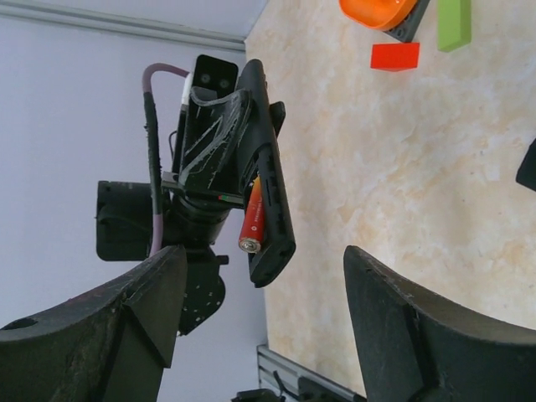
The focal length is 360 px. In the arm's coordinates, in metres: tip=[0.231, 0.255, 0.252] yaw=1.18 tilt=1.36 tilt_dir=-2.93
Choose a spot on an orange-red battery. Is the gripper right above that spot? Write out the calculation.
Orange-red battery: at (250, 239)
Going straight down, the gripper lands at: (279, 252)
Offset right in the image ~ -0.007 m
Offset up in the image ~ 0.006 m
Image right, in the arm's axes = (cos(yaw), sin(yaw)) = (cos(1.18), sin(1.18)) = (0.381, 0.925)
Image up, in the arm's axes = (-sin(yaw), cos(yaw)) = (-0.925, 0.381)
Move = offset right * image right + offset up * image up = -0.007 * (0.381, 0.925) + 0.006 * (-0.925, 0.381) = (-0.008, -0.004) m
Goal = tip + move = (0.231, 0.255) + (-0.008, -0.004) = (0.223, 0.251) m
Distance to move = sqrt((-0.008)**2 + (-0.004)**2) = 0.009 m
Lined up (within 0.02 m)? 0.009 < 0.02, so yes
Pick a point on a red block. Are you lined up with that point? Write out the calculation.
Red block: at (394, 56)
Going straight down, the gripper lands at: (279, 252)
Offset right in the image ~ -0.156 m (as if seen from straight overhead; perspective puts the point's pixel right of the landing spot)
Offset up in the image ~ 0.193 m
Image right, in the arm's axes = (cos(yaw), sin(yaw)) = (cos(1.18), sin(1.18)) = (0.381, 0.925)
Image up, in the arm's axes = (-sin(yaw), cos(yaw)) = (-0.925, 0.381)
Move = offset right * image right + offset up * image up = -0.156 * (0.381, 0.925) + 0.193 * (-0.925, 0.381) = (-0.238, -0.071) m
Goal = tip + move = (0.231, 0.255) + (-0.238, -0.071) = (-0.007, 0.184) m
Distance to move = sqrt((-0.238)**2 + (-0.071)**2) = 0.248 m
Lined up (within 0.02 m)? 0.248 >= 0.02, so no
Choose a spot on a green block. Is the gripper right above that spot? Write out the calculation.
Green block: at (458, 41)
Going straight down, the gripper lands at: (279, 252)
Offset right in the image ~ -0.084 m (as if seen from straight overhead; perspective puts the point's pixel right of the landing spot)
Offset up in the image ~ 0.176 m
Image right, in the arm's axes = (cos(yaw), sin(yaw)) = (cos(1.18), sin(1.18)) = (0.381, 0.925)
Image up, in the arm's axes = (-sin(yaw), cos(yaw)) = (-0.925, 0.381)
Move = offset right * image right + offset up * image up = -0.084 * (0.381, 0.925) + 0.176 * (-0.925, 0.381) = (-0.195, -0.011) m
Goal = tip + move = (0.231, 0.255) + (-0.195, -0.011) = (0.036, 0.244) m
Distance to move = sqrt((-0.195)**2 + (-0.011)**2) = 0.195 m
Lined up (within 0.02 m)? 0.195 >= 0.02, so no
